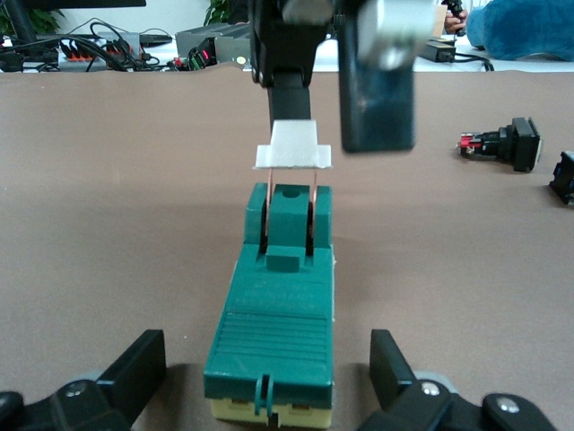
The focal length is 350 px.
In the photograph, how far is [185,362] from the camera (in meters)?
0.150

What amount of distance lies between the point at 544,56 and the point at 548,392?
0.893 metres

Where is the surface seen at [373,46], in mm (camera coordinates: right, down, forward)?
(26, -55, 109)

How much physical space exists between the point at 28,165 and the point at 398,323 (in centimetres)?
34.2

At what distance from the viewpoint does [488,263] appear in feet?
0.662

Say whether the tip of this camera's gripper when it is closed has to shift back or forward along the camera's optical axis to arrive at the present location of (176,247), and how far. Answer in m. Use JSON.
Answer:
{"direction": "forward", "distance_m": 0.052}

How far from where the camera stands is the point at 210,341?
6.25 inches

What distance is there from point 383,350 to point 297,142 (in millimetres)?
110

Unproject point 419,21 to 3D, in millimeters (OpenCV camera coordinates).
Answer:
(39, -59, 103)

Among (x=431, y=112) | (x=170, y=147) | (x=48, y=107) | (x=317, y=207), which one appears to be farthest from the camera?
(x=48, y=107)

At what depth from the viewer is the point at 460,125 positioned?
39.8 centimetres

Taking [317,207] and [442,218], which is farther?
[442,218]

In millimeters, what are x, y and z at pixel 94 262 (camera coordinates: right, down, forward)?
(-116, 26, 204)

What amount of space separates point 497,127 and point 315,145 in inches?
12.29

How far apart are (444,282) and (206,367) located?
0.444 ft

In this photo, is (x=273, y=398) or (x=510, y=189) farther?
(x=510, y=189)

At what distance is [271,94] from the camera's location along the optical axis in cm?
19.5

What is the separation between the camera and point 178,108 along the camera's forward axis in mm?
459

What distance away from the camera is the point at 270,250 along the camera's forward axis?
6.11 inches

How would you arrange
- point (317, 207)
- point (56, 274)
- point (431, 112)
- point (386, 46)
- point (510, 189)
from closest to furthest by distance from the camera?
1. point (386, 46)
2. point (317, 207)
3. point (56, 274)
4. point (510, 189)
5. point (431, 112)

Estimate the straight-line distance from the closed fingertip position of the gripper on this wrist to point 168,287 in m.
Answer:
0.065

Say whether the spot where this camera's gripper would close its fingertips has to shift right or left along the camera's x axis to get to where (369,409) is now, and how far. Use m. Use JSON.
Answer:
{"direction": "right", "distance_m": 0.041}

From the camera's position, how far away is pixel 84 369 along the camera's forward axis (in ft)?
0.482

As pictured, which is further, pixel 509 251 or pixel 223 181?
pixel 223 181

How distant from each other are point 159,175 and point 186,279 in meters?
0.139

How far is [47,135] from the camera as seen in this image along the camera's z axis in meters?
0.381

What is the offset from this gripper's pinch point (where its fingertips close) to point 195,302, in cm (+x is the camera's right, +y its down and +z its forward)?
(-3.8, -2.0, 1.4)
